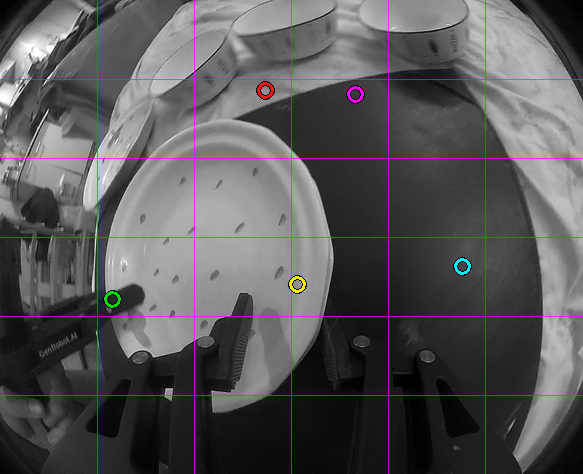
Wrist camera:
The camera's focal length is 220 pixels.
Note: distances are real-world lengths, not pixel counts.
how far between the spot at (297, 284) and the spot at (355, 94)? 0.15 m.
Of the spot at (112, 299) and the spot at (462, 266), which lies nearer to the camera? The spot at (462, 266).
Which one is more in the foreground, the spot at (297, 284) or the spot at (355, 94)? The spot at (297, 284).
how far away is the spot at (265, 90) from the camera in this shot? 0.18 m.
